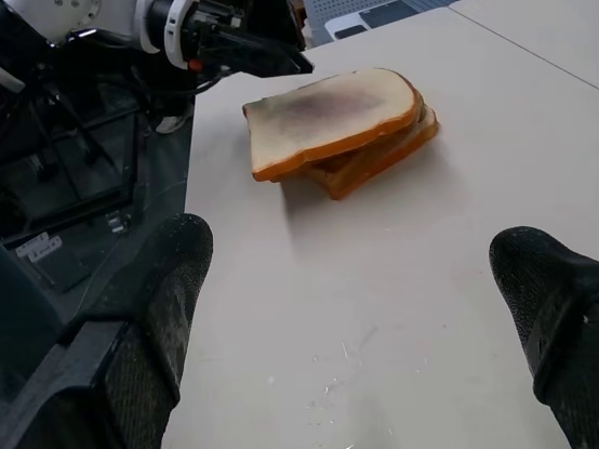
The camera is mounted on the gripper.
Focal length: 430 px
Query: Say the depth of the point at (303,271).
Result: Depth: 29.8 cm.
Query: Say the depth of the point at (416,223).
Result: Depth: 30.2 cm.
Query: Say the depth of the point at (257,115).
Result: Depth: 37.5 cm.
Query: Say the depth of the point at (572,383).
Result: Depth: 7.2 cm.
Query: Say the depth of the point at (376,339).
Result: Depth: 24.2 cm.
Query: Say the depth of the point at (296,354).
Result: Depth: 24.9 cm.
